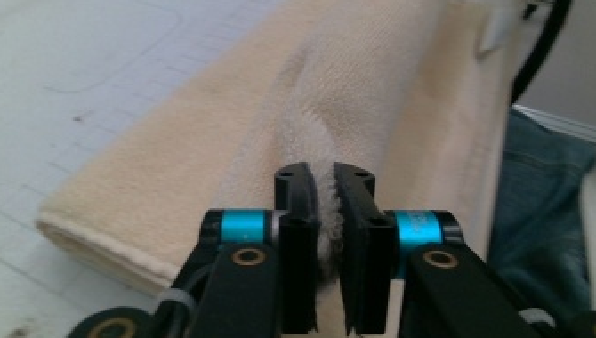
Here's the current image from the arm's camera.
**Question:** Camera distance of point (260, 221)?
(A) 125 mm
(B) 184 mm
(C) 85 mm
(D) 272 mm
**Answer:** C

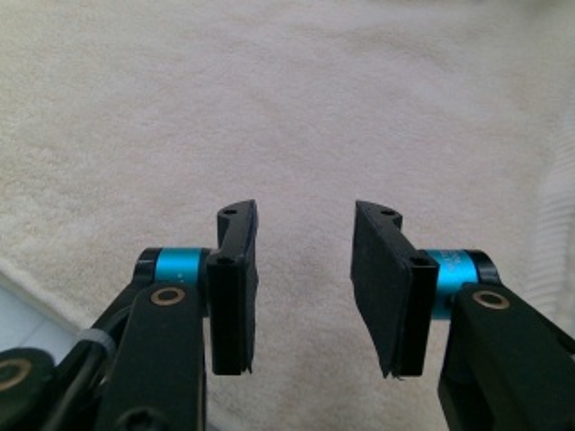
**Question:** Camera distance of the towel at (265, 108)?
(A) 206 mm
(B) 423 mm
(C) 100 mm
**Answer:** A

